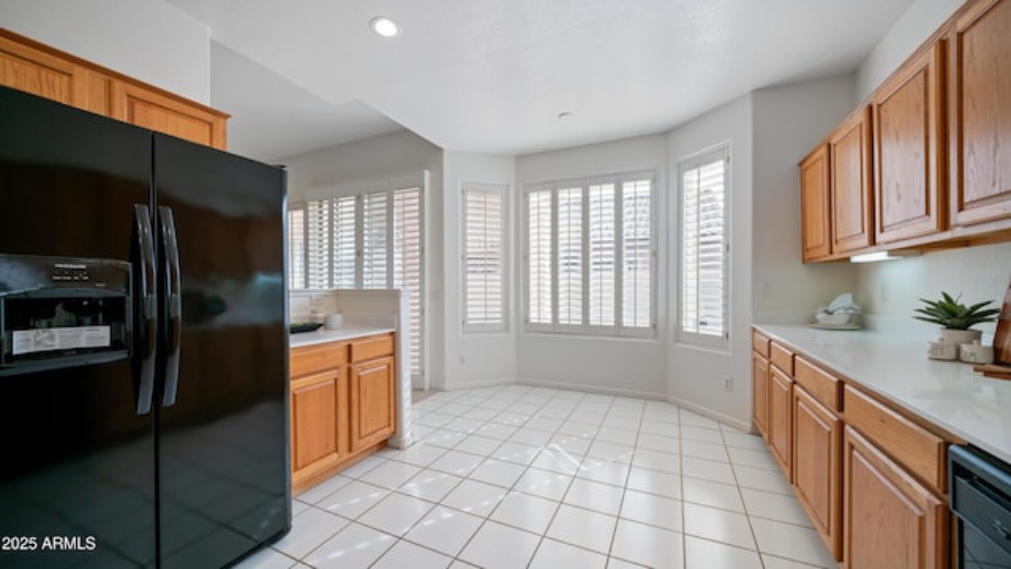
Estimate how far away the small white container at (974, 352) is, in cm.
142.0
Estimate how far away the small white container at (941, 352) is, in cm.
149.6
